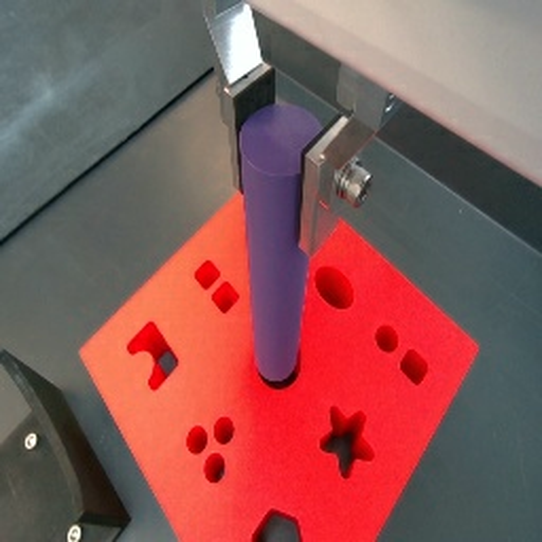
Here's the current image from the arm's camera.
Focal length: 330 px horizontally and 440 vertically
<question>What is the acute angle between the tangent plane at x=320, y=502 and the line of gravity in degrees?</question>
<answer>90°</answer>
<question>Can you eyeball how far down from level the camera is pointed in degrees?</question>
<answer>58°</answer>
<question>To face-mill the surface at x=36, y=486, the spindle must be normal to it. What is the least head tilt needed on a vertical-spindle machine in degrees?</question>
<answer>1°</answer>
